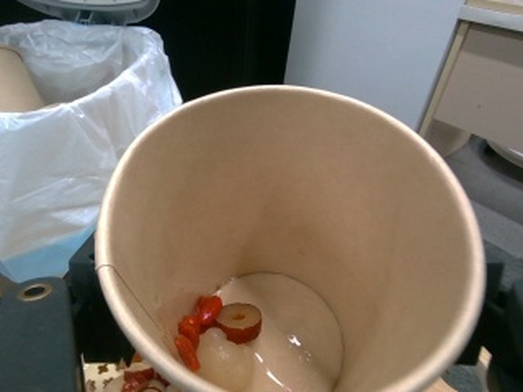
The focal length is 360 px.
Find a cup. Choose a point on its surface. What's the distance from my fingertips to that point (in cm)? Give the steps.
Where the fingertips would meet: at (262, 216), depth ≈ 11.2 cm
Cup: at (298, 237), depth ≈ 14.5 cm
Forward = object depth − fingertip depth = 14.5 − 11.2 = 3.3 cm
Right of the fingertips ≈ 1.7 cm
Down from the fingertips ≈ 1.1 cm
Straight-line distance = √(forward² + right² + down²) = √(3.3² + 1.7² + 1.1²) = 3.9 cm
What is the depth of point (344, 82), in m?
1.604
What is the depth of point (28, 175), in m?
0.222
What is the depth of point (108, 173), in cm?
25.8
